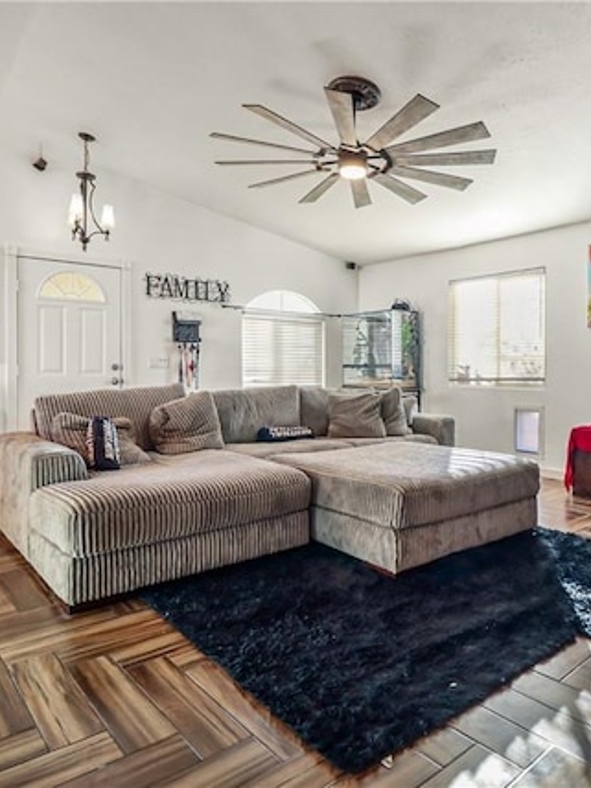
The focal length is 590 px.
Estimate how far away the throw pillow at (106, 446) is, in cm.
328.9
